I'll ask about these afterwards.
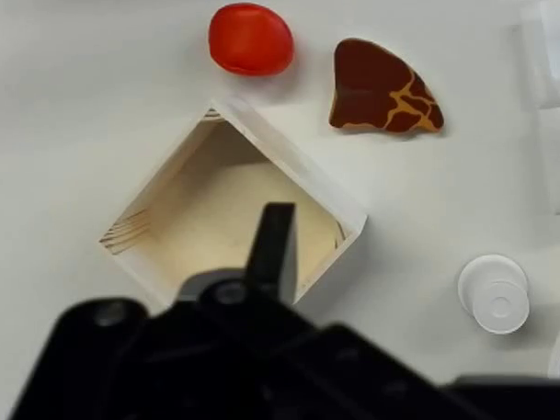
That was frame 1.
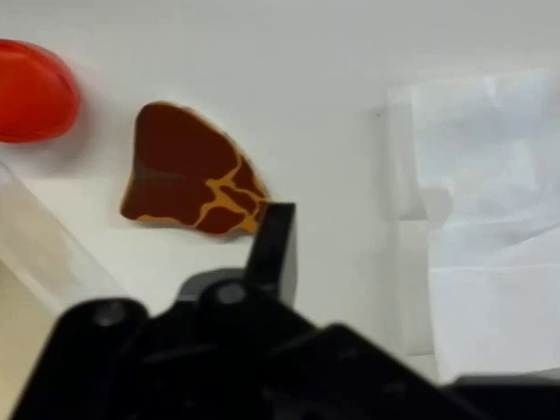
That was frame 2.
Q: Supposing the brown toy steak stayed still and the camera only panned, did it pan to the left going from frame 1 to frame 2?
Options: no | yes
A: no
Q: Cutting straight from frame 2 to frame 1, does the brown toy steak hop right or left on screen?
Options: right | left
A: right
